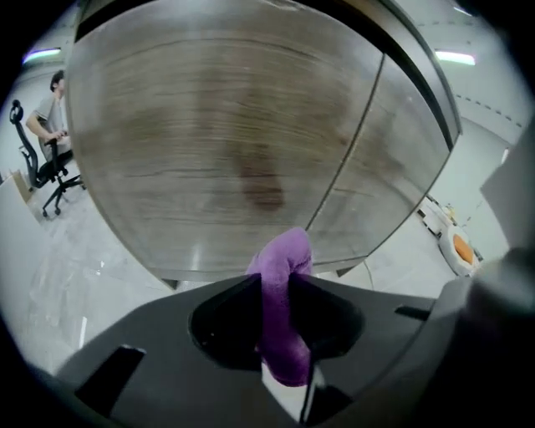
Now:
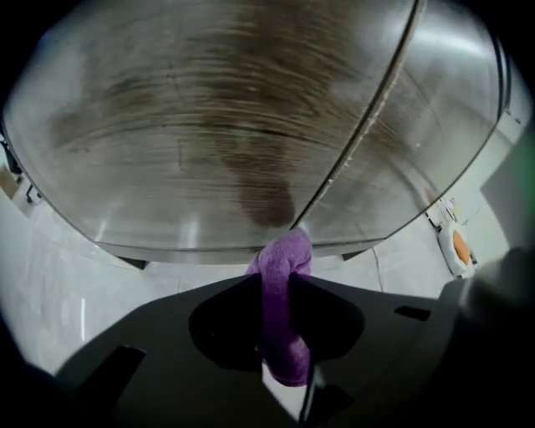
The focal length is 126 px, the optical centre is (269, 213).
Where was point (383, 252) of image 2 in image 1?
[376, 267]
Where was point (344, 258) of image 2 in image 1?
[339, 274]
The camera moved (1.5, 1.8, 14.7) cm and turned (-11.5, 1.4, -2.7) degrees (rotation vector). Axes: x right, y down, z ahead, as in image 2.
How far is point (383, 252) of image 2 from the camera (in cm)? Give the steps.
Match in image 1: (376, 267)
Lens distortion: too large to triangulate
Depth ~ 56.1 cm
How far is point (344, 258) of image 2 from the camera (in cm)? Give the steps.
Match in image 1: (339, 274)
Lens distortion: too large to triangulate
Depth ~ 47.9 cm
